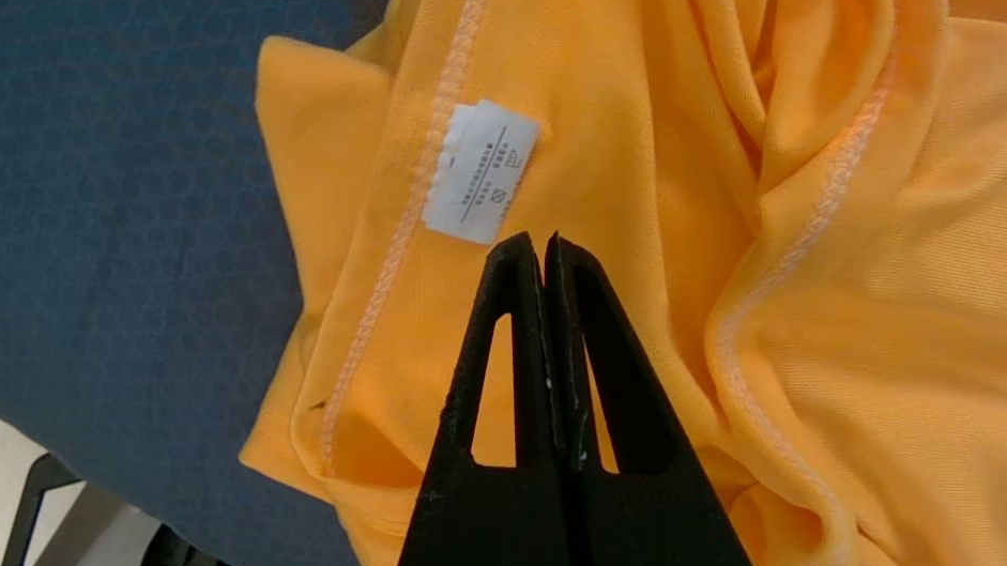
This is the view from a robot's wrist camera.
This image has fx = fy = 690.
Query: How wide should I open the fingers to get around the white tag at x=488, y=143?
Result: 0.018 metres
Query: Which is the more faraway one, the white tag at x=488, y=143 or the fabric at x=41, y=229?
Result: the fabric
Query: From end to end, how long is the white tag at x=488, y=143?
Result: 0.030 metres
